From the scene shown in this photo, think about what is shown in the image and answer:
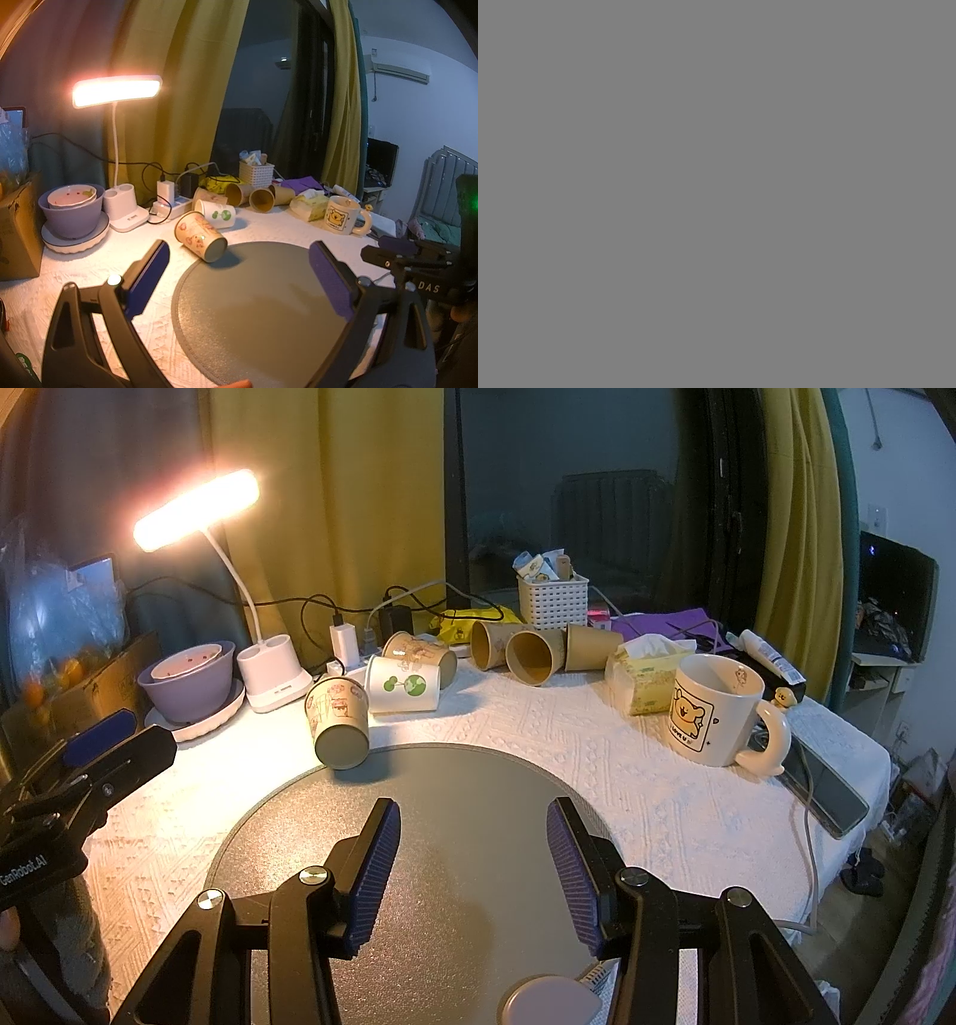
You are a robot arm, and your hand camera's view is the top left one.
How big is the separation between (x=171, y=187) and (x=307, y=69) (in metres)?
1.26

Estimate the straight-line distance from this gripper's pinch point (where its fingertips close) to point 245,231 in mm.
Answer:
309

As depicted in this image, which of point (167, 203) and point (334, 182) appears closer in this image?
point (167, 203)

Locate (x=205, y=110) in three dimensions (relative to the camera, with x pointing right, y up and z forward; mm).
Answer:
(-92, 237, 482)

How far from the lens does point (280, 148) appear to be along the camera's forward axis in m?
1.23

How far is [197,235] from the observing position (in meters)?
0.30

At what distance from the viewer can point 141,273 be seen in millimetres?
76

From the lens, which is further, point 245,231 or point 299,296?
point 245,231

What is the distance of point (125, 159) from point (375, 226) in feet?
2.47

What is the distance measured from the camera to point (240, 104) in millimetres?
858

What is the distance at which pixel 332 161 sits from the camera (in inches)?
44.25

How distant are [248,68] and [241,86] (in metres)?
0.13

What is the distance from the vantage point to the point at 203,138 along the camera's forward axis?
1.713ft

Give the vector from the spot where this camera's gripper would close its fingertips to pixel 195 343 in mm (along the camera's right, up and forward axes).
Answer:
(-48, -139, 23)

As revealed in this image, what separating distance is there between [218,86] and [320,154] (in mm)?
946

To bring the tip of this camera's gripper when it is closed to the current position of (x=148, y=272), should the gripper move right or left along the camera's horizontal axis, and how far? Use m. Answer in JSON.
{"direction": "left", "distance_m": 0.046}

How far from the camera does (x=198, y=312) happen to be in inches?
7.93

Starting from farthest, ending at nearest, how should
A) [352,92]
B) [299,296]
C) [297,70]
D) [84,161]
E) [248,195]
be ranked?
[297,70] > [352,92] > [248,195] > [84,161] > [299,296]

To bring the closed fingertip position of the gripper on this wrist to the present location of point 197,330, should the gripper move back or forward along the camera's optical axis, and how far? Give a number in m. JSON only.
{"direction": "forward", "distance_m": 0.043}

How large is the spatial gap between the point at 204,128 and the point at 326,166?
953mm

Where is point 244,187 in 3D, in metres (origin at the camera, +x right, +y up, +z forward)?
(0.019, 0.018, 0.550)

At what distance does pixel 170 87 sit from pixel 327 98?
1109mm

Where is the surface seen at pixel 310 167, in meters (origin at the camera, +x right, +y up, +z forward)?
(0.520, 0.184, 1.230)

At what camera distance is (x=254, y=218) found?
50.4cm

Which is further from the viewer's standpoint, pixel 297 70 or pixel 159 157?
pixel 297 70

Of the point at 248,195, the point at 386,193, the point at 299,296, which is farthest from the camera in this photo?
the point at 386,193

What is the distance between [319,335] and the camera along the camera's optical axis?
0.551 feet
